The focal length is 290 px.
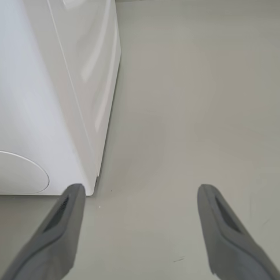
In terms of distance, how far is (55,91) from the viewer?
0.880ft

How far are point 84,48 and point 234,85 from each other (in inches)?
13.88

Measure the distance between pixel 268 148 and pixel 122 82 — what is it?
0.320m

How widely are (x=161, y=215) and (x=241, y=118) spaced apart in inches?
9.57

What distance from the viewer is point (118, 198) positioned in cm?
43.3

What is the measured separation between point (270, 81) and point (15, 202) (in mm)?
532

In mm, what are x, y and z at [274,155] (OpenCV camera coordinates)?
(216, 25, 468)

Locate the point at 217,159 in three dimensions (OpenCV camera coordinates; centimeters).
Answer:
(12.4, 3.2, 47.1)

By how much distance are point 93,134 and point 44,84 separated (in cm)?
15.5

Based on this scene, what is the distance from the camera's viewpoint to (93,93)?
0.400 m

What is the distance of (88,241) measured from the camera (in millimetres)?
390

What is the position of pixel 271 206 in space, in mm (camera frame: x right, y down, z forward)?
(185, 94, 409)

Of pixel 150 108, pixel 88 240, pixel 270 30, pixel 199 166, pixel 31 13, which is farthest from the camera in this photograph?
pixel 270 30

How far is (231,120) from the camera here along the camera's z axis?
1.736 feet

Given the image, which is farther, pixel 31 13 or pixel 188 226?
pixel 188 226

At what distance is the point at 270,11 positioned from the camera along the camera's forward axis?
805 millimetres

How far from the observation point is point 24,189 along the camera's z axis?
41.2cm

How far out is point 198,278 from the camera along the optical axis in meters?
0.350

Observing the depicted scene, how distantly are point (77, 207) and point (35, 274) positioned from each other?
2.6 centimetres

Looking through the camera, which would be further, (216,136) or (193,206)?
(216,136)

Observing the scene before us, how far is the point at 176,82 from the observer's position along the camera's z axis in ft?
2.015

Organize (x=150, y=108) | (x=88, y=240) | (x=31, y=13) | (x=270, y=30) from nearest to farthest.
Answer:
(x=31, y=13), (x=88, y=240), (x=150, y=108), (x=270, y=30)

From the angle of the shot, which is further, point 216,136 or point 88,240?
point 216,136
